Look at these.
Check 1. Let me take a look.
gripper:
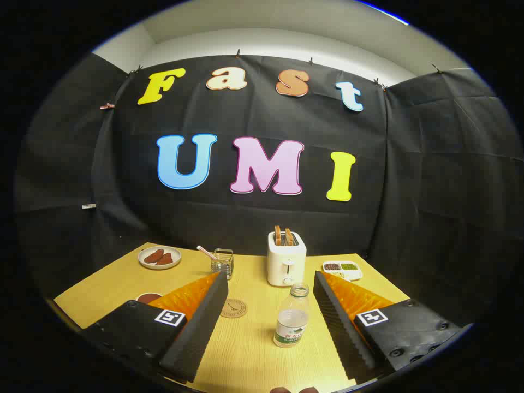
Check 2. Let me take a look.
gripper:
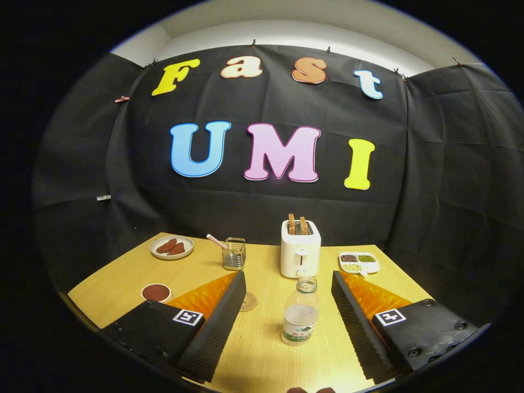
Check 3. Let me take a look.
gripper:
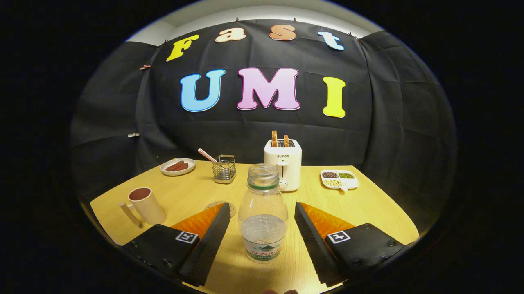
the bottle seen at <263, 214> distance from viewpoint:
12.9 cm
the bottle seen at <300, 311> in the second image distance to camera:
21.7 cm
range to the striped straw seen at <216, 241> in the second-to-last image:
57.3 cm
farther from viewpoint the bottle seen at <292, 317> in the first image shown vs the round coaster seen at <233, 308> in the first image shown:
the round coaster
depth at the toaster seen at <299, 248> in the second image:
50.0 cm
